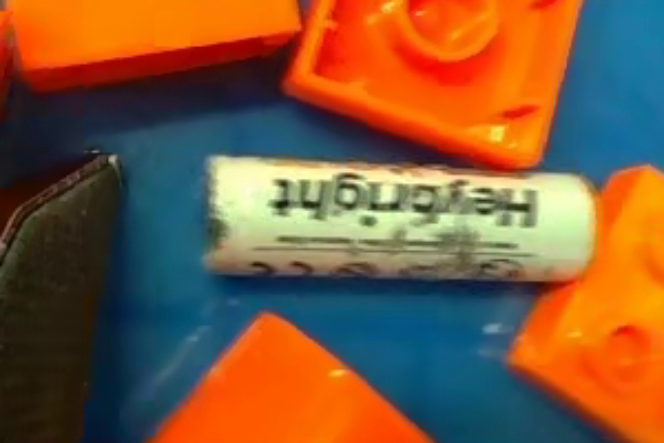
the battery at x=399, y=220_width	1.3 centimetres.
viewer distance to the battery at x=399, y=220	9.9 centimetres.
